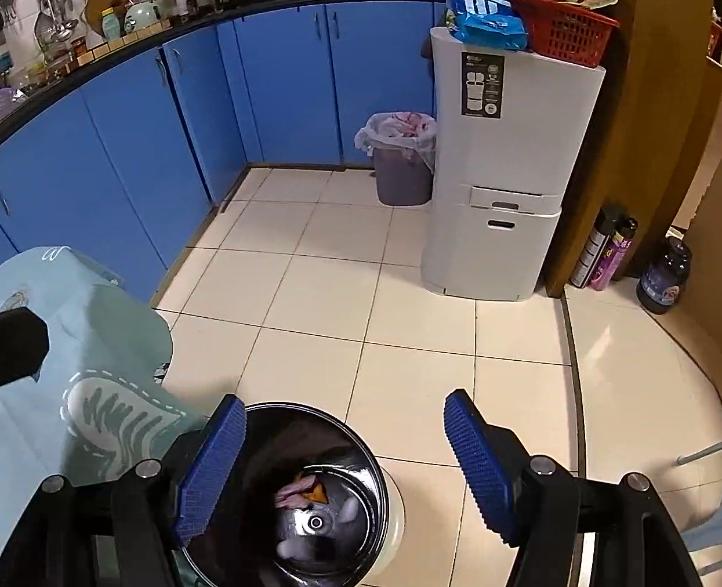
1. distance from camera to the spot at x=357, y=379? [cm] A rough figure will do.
87 centimeters
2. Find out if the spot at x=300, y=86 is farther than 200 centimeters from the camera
No
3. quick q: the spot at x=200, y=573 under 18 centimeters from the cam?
No
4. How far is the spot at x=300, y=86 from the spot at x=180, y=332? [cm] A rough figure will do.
101 centimeters
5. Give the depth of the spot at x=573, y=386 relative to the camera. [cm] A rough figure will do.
80 centimeters
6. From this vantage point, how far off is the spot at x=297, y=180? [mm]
1483 millimeters
